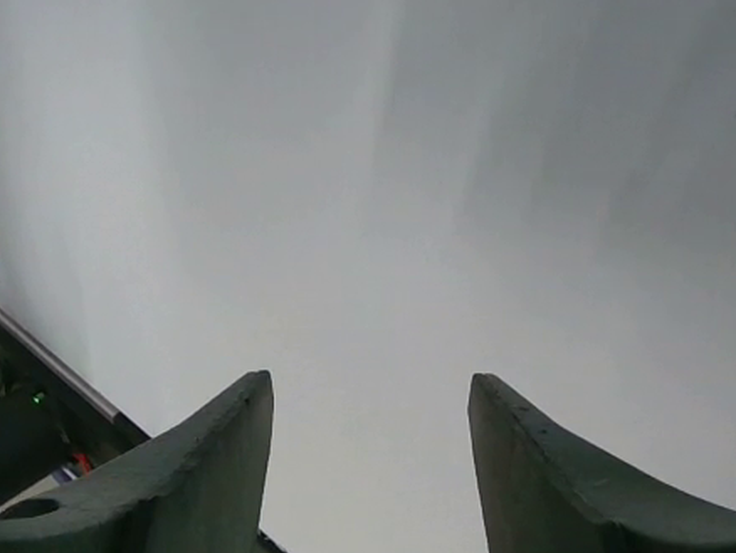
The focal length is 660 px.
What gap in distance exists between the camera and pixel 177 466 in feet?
0.290

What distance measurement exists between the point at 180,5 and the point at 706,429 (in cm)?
22.1

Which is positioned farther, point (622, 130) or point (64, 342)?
point (64, 342)

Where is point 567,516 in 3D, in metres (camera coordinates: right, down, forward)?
(0.022, 0.027, 0.072)

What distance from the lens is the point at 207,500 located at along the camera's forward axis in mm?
90

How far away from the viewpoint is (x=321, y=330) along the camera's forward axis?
0.853 ft

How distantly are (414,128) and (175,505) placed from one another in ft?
0.478

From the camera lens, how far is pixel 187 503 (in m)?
0.081

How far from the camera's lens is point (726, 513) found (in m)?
0.068

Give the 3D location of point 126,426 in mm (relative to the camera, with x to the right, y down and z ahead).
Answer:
(-152, 95, 412)

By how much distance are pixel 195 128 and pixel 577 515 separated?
22.5 cm

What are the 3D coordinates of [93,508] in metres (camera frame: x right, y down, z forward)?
(-0.030, 0.026, 0.071)

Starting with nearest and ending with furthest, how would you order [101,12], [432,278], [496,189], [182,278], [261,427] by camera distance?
[261,427]
[496,189]
[432,278]
[101,12]
[182,278]

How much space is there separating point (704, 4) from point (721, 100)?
21mm

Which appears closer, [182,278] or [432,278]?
[432,278]

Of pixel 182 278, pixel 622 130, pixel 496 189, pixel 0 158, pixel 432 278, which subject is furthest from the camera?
pixel 0 158

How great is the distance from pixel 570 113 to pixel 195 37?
14.1 centimetres

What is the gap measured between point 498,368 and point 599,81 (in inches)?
3.74

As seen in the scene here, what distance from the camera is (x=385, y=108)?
20.2 cm

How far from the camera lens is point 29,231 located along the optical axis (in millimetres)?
385

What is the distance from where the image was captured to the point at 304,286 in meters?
0.256

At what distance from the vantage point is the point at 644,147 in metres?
0.160

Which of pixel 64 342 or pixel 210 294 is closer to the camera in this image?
pixel 210 294
